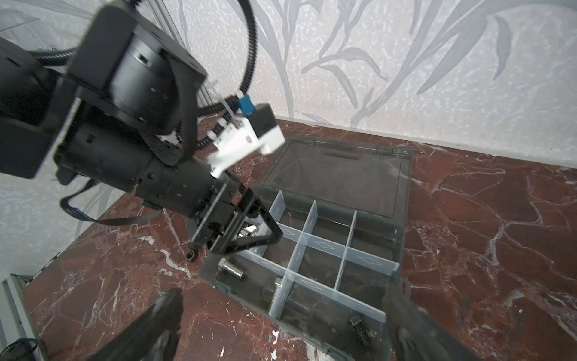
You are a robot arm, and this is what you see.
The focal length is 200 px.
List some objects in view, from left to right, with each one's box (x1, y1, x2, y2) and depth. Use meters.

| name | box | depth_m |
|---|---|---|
| clear plastic organizer box | [199, 185, 406, 361] | 0.340 |
| black screw | [350, 315, 371, 346] | 0.274 |

